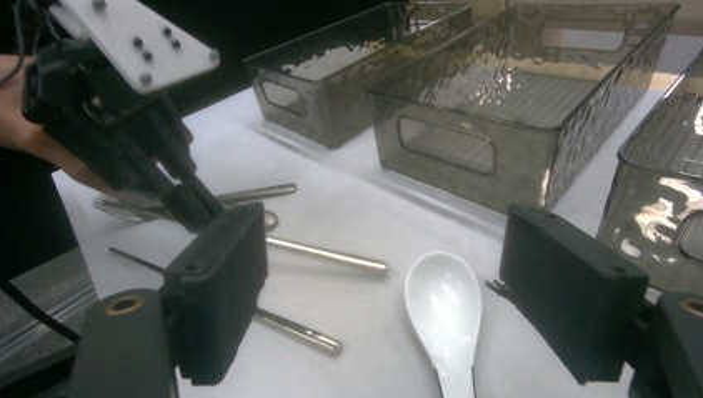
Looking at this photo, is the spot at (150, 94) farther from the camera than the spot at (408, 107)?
No.
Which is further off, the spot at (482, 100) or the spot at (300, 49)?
The spot at (300, 49) is more distant.
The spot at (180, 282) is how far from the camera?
It's 0.064 meters away.
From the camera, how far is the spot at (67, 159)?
Close to 0.222 meters.
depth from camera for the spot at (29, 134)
The depth is 0.214 meters.
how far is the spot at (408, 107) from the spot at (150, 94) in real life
I get 0.170 meters.
